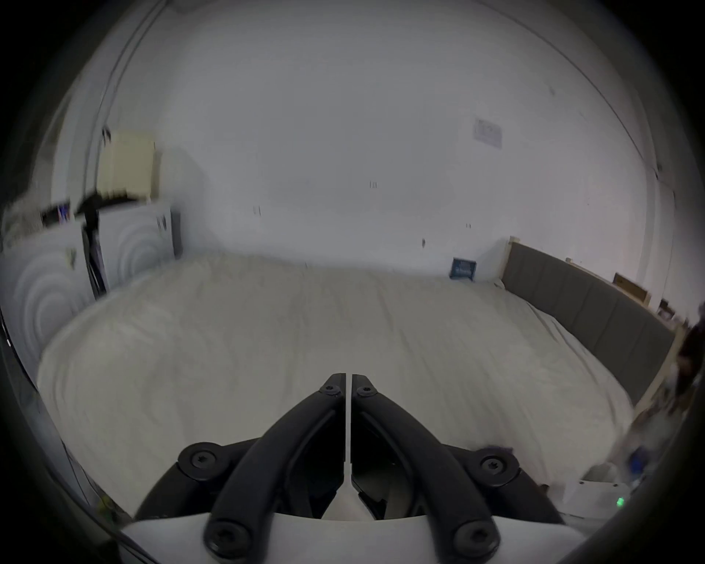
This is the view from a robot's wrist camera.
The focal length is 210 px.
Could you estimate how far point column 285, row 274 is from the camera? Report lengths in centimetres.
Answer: 88.1cm, roughly.
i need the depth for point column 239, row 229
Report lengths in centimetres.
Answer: It's roughly 112.0cm from the lens.
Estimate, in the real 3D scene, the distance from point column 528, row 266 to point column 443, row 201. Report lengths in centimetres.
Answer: Roughly 61.4cm in a straight line.
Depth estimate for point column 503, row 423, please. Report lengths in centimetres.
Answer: Its depth is about 29.6cm.
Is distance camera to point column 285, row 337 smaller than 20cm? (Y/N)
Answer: N
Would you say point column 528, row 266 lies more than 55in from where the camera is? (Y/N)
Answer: N
